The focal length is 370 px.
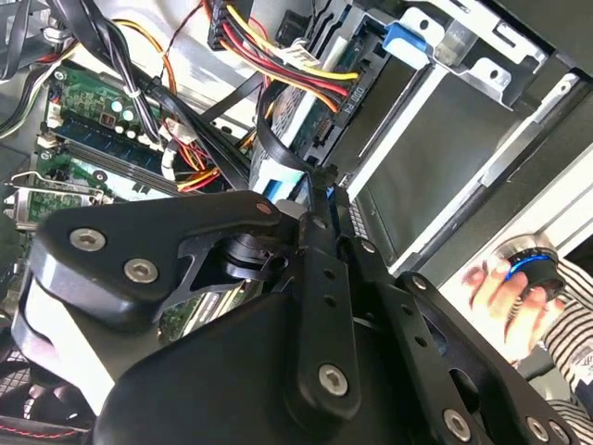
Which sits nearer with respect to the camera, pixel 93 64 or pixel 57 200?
pixel 93 64

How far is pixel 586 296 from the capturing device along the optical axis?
679mm

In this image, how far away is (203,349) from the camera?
6.6 cm

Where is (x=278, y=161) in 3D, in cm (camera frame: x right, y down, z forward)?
(-0.8, -2.7, 17.1)

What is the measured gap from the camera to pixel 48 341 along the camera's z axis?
0.077 meters

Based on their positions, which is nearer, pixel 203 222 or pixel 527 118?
pixel 203 222

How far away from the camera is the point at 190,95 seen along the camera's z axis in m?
0.298

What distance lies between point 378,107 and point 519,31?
0.178ft

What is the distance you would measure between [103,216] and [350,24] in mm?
122

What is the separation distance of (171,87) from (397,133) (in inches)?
6.85

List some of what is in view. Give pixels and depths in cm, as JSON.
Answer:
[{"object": "multicoloured power plug", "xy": [279, 47], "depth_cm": 14.4}]

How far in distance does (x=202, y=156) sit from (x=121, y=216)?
0.188 m

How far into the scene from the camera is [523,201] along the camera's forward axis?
160 mm

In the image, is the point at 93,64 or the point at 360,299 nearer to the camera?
the point at 360,299

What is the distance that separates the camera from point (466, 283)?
433 millimetres

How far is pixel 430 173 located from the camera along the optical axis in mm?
227

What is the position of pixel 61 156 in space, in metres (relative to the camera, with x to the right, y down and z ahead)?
(-0.194, -0.054, 0.304)

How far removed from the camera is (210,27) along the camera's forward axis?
0.151 metres
